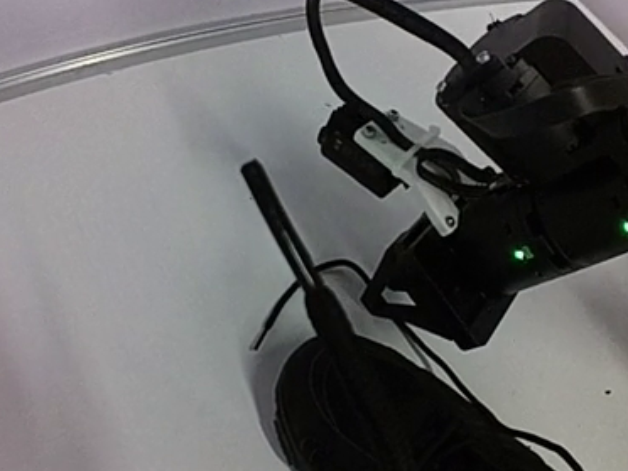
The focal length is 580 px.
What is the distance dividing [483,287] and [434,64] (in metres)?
0.318

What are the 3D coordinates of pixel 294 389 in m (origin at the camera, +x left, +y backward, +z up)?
(0.011, -0.295, -0.080)

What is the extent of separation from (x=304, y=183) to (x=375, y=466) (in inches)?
8.93

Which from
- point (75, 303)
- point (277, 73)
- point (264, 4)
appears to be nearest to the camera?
point (75, 303)

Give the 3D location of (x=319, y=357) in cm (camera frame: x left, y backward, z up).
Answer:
(-0.3, -29.8, -6.4)

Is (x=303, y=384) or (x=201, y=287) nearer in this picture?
(x=303, y=384)

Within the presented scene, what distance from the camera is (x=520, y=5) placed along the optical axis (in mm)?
654

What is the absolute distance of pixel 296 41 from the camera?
20.51 inches

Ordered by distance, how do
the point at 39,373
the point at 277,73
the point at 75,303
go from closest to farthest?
the point at 39,373
the point at 75,303
the point at 277,73

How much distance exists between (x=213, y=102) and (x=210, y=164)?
6.6 cm

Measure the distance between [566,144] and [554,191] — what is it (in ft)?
0.136

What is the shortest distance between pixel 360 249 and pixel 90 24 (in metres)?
0.314

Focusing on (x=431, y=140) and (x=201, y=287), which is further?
(x=201, y=287)

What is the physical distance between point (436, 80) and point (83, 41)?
0.334 m

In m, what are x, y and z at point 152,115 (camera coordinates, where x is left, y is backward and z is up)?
(0.129, -0.440, 0.094)

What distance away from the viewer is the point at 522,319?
1.323 ft

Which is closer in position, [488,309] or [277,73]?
[488,309]

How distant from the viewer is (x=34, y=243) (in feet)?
1.189

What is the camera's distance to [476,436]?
27.1 cm

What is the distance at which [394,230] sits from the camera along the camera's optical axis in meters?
0.424

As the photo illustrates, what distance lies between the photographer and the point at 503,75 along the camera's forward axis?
0.194m

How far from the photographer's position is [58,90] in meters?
0.437

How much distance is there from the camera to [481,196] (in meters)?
0.275
